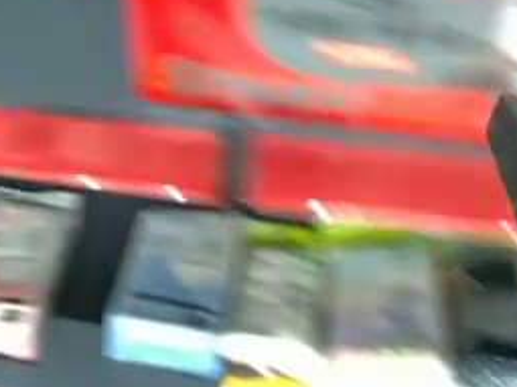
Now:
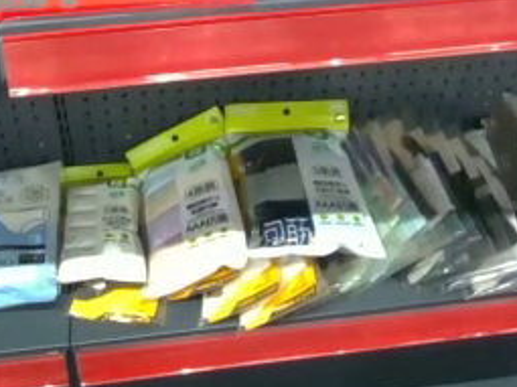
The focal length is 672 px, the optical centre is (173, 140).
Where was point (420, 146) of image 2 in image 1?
out of view
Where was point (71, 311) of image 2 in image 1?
out of view
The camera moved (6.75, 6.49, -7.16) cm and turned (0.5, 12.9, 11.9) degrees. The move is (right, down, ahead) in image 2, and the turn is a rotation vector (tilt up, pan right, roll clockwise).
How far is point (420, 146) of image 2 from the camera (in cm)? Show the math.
In image 1: out of view, so can't triangulate
Depth: about 83.7 cm
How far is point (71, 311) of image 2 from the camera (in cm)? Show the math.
In image 1: out of view, so can't triangulate
Depth: about 73.6 cm
